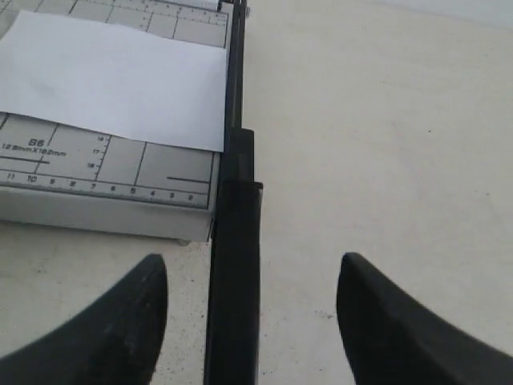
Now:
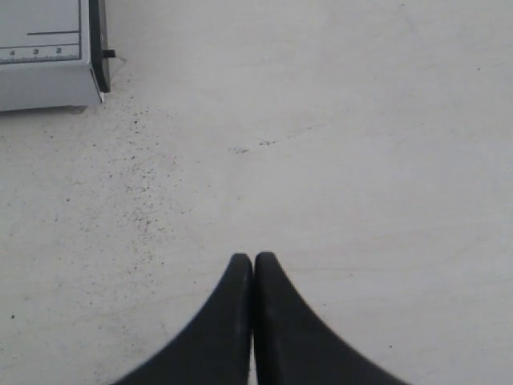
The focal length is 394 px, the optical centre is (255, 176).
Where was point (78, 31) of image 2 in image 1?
[209, 182]
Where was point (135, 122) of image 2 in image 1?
hidden
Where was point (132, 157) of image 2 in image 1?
hidden
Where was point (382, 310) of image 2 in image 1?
out of view
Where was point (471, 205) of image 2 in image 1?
out of view
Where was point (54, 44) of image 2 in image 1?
[187, 191]
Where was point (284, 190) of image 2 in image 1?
hidden
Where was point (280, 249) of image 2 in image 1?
out of view
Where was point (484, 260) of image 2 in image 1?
out of view
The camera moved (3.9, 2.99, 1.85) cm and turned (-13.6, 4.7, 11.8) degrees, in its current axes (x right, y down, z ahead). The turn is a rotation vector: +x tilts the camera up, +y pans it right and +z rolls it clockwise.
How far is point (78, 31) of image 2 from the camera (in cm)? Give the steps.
In image 1: (209, 182)
Lens distortion: small
Without the rotation = (209, 182) rotated by (13.6, -4.7, -11.8) degrees = (167, 100)
Shift in x = 167 - 78 = 89 px
Pixels from centre = 167 - 255 = -88 px
Depth = (focal length * move right - pixels from centre * move ahead) / shift = (394 * 3.9 - (-88) * 1.85) / 89 = (1536.6 - (-162.8)) / 89 = 1699.4 / 89 = 19.1 cm
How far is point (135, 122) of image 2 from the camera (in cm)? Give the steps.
In image 1: hidden, so can't triangulate
Depth by eye ~ 22.2 cm
